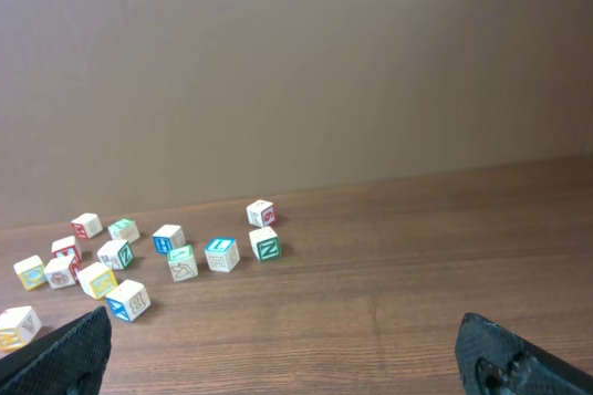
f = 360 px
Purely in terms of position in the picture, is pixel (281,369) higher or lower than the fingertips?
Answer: Lower.
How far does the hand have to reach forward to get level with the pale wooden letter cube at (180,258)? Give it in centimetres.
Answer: 29.6 centimeters.
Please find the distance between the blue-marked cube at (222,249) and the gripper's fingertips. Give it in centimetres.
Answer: 35.3 centimeters.
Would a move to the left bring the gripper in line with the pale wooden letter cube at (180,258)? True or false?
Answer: True.
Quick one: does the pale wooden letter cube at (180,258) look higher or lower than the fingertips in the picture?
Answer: Higher.
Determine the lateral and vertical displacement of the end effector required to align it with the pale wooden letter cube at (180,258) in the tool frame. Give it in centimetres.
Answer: Left 12.9 centimeters, down 17.9 centimeters.
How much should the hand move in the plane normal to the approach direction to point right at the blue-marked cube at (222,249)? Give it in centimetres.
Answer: Left 7.7 centimeters, down 16.8 centimeters.
